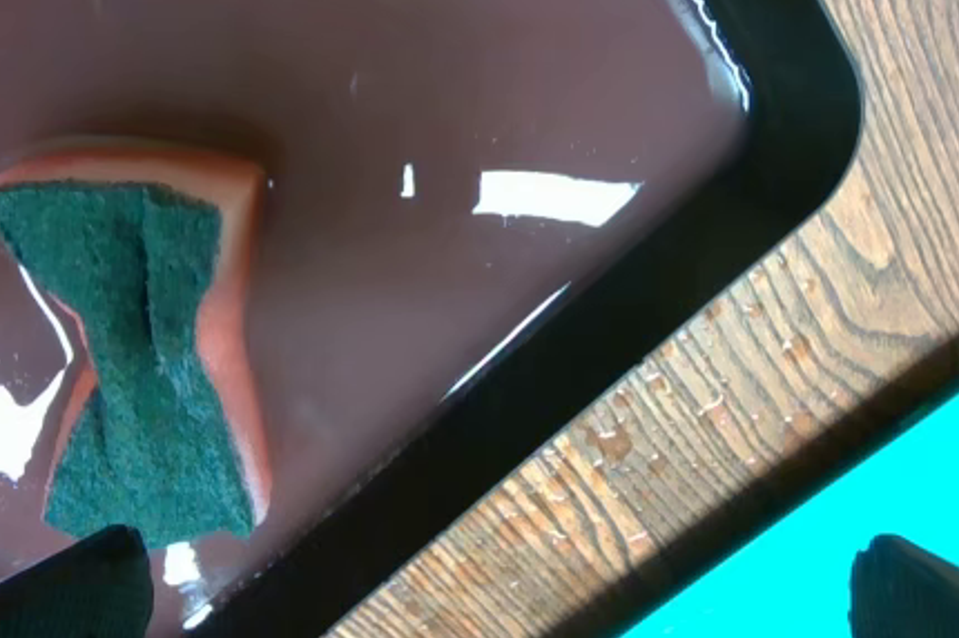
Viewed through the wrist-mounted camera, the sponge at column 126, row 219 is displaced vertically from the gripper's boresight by 24 mm up.
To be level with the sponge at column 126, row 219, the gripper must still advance 70 mm.
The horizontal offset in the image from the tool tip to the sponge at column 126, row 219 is 76 mm left.
